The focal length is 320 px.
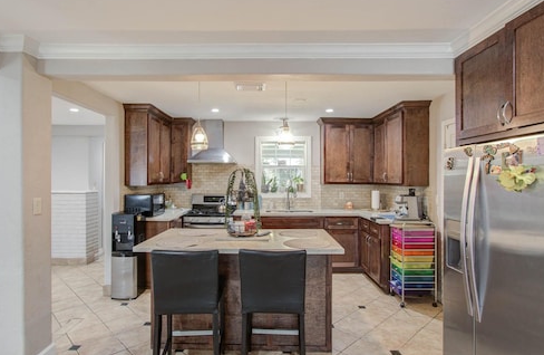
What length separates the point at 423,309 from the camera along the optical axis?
12.2 ft

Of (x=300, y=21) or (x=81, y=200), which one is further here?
(x=81, y=200)

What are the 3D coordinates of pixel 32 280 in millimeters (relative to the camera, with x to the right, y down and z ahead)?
(-1767, 762, 2281)

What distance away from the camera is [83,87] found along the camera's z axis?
3232 millimetres

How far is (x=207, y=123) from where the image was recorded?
543cm

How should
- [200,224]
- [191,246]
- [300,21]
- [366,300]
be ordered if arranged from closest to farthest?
[300,21], [191,246], [366,300], [200,224]

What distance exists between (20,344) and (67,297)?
182 cm

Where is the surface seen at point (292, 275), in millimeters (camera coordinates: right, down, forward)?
(133, 656, 2174)

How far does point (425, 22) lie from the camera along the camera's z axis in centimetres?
216

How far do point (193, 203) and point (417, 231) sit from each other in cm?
340

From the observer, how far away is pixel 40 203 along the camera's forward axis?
2367 millimetres

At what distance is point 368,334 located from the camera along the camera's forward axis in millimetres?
3076

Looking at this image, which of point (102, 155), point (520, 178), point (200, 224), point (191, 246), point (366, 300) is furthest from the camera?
point (102, 155)

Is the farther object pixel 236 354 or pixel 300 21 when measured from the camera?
pixel 236 354

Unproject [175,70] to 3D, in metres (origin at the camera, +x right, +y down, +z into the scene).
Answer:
(-0.73, -0.80, 2.42)

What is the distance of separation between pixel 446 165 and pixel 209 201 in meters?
3.91

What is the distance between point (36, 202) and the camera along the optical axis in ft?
7.60

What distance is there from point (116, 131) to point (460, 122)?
12.3 feet

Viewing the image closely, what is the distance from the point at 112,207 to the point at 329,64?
314cm

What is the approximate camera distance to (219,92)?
3.72 metres

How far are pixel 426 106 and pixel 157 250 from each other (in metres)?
3.77

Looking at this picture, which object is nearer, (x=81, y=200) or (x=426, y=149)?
(x=426, y=149)

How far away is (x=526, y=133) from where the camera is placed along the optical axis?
1.86 metres
